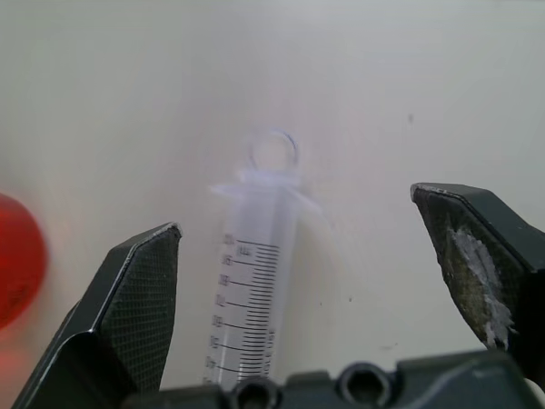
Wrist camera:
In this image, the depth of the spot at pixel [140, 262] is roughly 0.076 m.
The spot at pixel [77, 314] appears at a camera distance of 0.062 m.
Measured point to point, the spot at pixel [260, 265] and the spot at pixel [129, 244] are 0.077 m apart.
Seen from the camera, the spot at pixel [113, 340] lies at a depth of 0.062 m.
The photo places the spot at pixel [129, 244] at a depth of 0.081 m.
